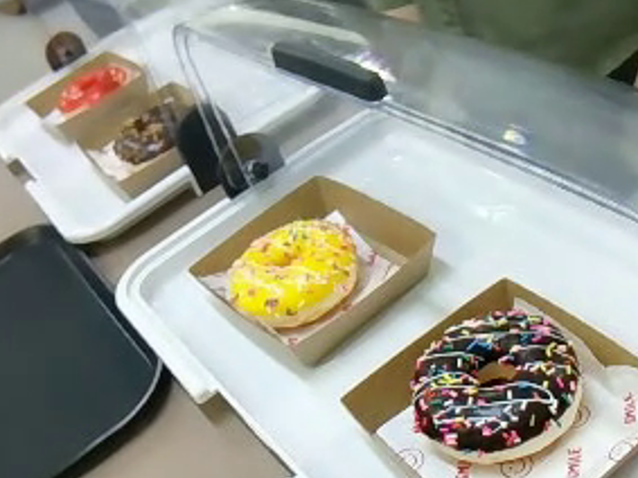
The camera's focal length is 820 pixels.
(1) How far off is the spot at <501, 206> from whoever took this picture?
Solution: 59.4 centimetres.
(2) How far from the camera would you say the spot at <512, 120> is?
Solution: 33.1 centimetres.
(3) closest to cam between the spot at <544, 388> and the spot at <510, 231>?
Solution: The spot at <544, 388>.
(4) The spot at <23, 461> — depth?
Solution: 54.5 centimetres.
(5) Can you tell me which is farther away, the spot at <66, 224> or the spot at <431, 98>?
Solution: The spot at <66, 224>.
